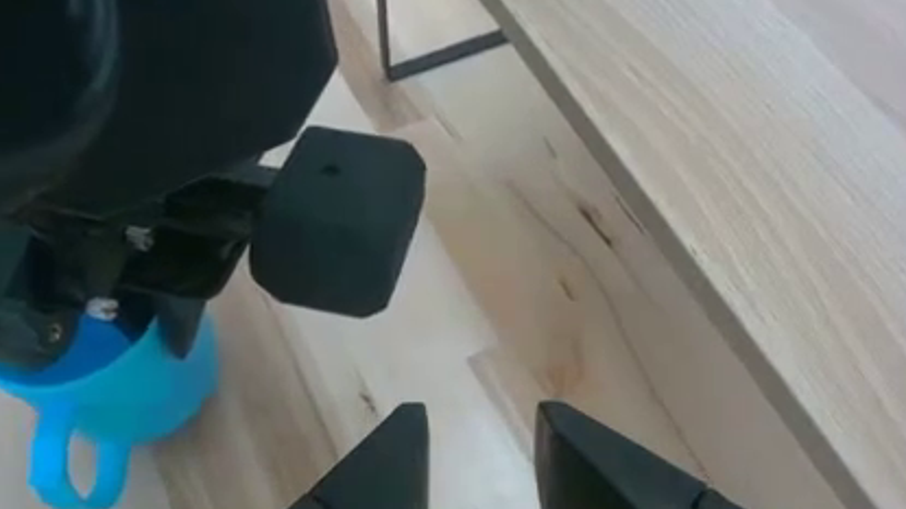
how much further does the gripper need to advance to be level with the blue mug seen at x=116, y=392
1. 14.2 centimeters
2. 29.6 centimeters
1.
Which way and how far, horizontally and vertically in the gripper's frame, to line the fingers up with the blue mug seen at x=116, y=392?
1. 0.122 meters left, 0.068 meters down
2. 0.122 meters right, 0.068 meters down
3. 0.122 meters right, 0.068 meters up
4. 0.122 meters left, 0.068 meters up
1.
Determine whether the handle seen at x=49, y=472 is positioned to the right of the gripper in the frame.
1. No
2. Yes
1.
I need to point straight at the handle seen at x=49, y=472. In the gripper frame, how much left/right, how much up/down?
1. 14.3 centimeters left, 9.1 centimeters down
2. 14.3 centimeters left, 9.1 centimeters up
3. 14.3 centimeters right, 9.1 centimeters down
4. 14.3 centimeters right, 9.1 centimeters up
1.
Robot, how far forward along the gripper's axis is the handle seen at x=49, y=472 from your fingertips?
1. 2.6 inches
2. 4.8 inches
2.
